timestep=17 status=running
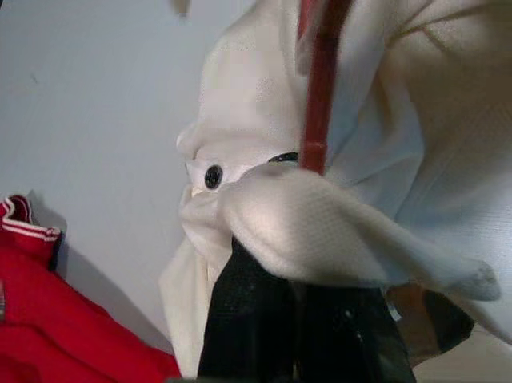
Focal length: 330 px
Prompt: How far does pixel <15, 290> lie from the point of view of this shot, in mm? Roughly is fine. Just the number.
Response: 249

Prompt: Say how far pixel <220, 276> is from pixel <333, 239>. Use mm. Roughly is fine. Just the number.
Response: 23

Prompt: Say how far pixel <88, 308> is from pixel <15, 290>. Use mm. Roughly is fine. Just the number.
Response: 64

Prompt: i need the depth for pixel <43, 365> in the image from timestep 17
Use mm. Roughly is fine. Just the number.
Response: 235

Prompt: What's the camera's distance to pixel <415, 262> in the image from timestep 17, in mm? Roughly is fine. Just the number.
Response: 61

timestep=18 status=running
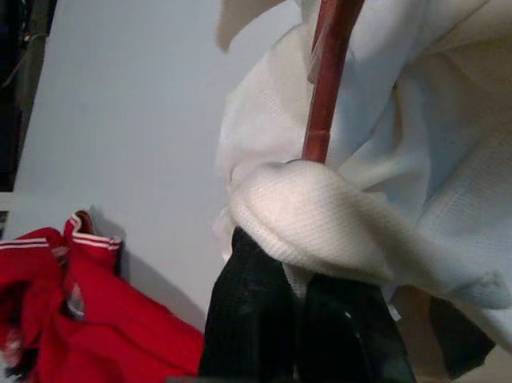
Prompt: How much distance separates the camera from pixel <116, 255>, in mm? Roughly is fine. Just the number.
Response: 339

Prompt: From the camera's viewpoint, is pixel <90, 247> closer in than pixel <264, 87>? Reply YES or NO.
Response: NO.

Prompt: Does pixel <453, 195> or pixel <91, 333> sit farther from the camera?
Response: pixel <91, 333>

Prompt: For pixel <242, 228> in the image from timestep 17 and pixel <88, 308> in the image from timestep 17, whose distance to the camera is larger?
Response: pixel <88, 308> in the image from timestep 17

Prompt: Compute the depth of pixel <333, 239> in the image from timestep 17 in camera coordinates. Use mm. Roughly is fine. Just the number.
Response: 57

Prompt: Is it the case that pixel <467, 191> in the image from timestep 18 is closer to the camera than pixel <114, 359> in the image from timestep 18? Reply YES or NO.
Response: YES.

